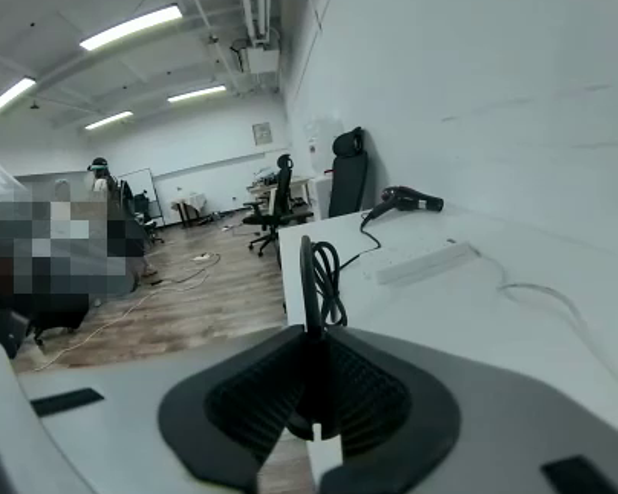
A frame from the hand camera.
The surface at (143, 61) appears at a camera distance of 286 cm.
The surface at (401, 198) is at a depth of 79 cm.
In camera coordinates, the surface at (453, 158) has a depth of 65 cm.
The surface at (170, 182) appears at a camera distance of 488 cm.
As the crow flies, the surface at (410, 283) to the surface at (143, 61) is 520 cm.
Of the surface at (410, 283) and the surface at (439, 46), the one with the larger depth is the surface at (439, 46).
Seen from the camera, the surface at (132, 181) lies at a depth of 474 cm.
